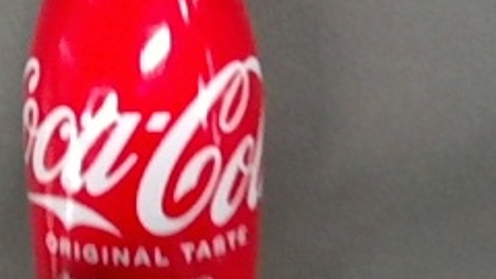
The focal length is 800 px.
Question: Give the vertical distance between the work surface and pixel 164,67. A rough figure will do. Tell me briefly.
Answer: Relative to the work surface, the height of pixel 164,67 is 51 millimetres.

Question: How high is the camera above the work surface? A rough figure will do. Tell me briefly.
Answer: The lens's height over the work surface is 194 millimetres.

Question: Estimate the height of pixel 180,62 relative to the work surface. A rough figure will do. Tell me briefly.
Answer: Pixel 180,62 is 50 millimetres above the work surface.

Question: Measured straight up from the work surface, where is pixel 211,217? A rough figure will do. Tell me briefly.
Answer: Measured up from the work surface, pixel 211,217 is at 49 millimetres.

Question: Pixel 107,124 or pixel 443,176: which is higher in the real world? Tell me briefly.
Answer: The one that's higher is pixel 107,124.

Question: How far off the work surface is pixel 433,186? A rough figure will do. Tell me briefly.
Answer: Pixel 433,186 is 0 millimetres above the work surface.

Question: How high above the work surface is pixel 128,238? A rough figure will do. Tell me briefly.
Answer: Pixel 128,238 is 53 millimetres above the work surface.

